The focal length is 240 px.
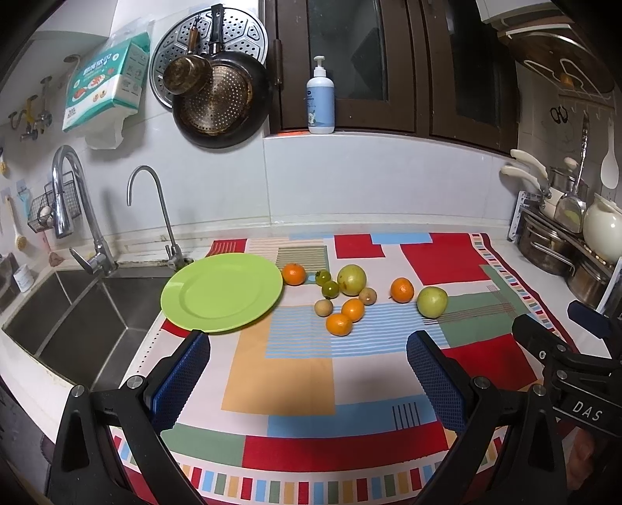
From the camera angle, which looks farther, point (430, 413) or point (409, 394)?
point (409, 394)

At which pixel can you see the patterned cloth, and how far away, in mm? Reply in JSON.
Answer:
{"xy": [295, 388], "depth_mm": 250}

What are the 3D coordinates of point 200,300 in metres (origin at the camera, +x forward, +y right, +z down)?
(0.383, -0.188, 0.063)

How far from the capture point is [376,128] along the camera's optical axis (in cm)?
50.3

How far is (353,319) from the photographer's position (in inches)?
12.86

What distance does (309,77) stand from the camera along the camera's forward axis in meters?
0.437

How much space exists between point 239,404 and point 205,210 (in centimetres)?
46.7

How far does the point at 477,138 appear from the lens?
0.484 meters

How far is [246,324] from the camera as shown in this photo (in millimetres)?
342

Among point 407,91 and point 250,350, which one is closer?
point 250,350

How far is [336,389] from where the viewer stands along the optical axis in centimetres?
24.7

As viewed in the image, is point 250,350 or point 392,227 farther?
point 392,227

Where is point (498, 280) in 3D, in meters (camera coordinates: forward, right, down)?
(0.395, 0.412, 0.035)

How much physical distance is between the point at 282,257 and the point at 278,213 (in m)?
0.117

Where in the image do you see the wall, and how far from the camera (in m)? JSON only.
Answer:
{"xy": [221, 171], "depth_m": 0.497}

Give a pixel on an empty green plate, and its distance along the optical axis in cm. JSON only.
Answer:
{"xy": [221, 297], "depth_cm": 39.0}

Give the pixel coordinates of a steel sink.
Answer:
(78, 310)

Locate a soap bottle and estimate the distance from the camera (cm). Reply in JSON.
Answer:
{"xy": [320, 101], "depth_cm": 42.2}

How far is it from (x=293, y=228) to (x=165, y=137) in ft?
1.301

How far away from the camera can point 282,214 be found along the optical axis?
0.557 metres

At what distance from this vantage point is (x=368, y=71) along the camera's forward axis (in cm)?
43.0

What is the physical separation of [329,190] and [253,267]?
243 millimetres
